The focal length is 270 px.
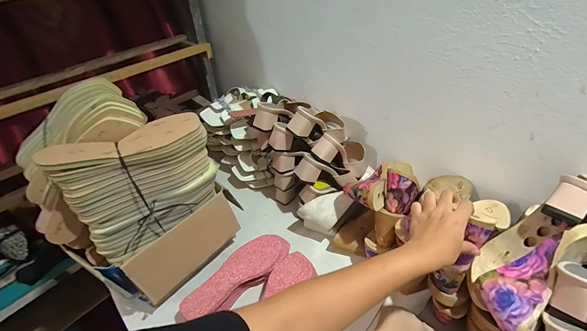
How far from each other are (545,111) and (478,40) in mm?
162

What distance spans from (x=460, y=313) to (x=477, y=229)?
21.1 centimetres

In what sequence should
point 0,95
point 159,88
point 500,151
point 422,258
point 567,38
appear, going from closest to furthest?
point 422,258, point 567,38, point 500,151, point 0,95, point 159,88

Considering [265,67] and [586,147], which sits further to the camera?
[265,67]

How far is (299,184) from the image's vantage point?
804mm

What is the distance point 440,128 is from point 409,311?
397mm

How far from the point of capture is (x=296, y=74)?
2.816 ft

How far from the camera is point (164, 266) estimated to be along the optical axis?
540mm

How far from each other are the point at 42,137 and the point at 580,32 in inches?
37.40

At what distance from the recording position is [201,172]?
54.8cm

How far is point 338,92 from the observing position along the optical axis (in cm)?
78.5

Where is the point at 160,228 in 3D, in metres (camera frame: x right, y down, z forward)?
(-0.269, 0.127, 0.547)

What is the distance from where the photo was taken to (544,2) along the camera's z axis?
1.276ft

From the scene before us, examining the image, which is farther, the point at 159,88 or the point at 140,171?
the point at 159,88

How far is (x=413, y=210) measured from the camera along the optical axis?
1.404 feet

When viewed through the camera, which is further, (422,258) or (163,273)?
(163,273)

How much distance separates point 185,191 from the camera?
53.0cm

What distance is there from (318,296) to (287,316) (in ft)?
0.140

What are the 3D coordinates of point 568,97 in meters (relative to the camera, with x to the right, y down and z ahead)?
(0.432, -0.106, 0.424)

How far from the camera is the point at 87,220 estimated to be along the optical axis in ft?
1.468

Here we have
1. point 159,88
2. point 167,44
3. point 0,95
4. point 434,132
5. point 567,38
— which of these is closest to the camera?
point 567,38

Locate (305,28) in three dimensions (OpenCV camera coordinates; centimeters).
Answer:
(3.4, -39.8, 78.4)

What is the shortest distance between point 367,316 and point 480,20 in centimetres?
59.3
